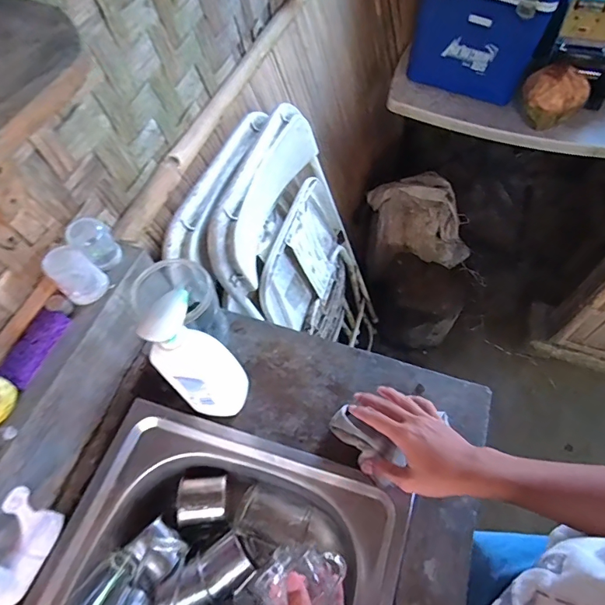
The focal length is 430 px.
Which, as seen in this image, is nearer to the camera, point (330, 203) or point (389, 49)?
point (330, 203)

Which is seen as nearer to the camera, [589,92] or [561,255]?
[589,92]

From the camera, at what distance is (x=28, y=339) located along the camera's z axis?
56.0 cm

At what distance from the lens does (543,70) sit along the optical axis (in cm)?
125.9

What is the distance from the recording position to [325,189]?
43.14 inches

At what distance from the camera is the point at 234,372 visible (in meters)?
0.56

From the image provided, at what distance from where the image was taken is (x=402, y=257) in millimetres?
1495

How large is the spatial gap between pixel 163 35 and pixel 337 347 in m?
0.58

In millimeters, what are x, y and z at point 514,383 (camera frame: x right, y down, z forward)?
(761, 290, 1510)

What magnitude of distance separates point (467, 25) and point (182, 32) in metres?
0.89

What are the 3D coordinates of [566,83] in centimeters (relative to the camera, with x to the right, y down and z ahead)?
(82.5, -68.4, 128.3)

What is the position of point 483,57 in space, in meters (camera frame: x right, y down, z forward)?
(0.544, -0.735, 1.251)

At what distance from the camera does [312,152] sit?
1.00 metres

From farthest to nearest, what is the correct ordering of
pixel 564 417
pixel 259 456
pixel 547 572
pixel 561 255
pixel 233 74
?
pixel 561 255, pixel 564 417, pixel 233 74, pixel 259 456, pixel 547 572

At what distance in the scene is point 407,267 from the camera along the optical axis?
1.47 m

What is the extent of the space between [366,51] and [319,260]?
0.95 m

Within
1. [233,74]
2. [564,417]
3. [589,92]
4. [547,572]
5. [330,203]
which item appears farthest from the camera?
[564,417]

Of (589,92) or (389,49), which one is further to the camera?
(389,49)

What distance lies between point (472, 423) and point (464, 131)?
1105 millimetres

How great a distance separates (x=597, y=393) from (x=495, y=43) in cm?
121.0

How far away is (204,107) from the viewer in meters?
0.83

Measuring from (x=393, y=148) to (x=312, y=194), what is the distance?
3.220ft

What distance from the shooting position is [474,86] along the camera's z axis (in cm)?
134.1
